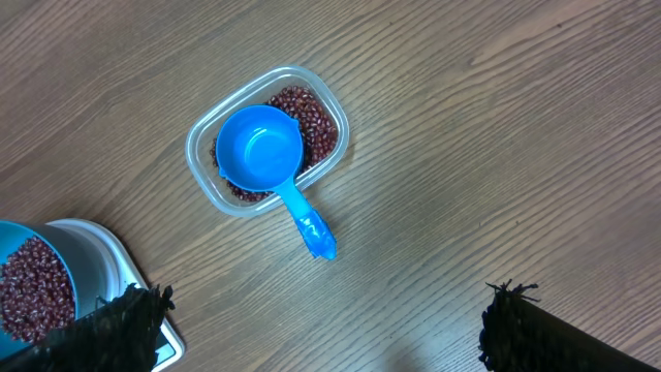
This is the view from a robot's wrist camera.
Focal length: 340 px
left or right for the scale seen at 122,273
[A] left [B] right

A

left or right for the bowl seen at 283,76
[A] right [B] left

B

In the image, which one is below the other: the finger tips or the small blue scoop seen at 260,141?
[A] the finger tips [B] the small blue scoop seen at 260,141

A

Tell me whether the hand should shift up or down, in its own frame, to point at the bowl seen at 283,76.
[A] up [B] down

A

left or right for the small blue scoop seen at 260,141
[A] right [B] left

B

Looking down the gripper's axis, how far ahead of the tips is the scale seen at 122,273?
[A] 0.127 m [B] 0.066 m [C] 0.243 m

C

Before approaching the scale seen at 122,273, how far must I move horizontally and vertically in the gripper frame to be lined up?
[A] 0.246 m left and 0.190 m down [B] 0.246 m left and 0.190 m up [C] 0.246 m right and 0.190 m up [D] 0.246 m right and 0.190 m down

A

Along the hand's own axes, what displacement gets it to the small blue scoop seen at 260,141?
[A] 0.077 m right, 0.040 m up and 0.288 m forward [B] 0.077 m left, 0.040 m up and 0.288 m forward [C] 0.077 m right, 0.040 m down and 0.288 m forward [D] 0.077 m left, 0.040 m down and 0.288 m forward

D

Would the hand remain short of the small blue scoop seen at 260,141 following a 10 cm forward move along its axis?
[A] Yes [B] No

A

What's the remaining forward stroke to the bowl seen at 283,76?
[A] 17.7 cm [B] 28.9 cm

B

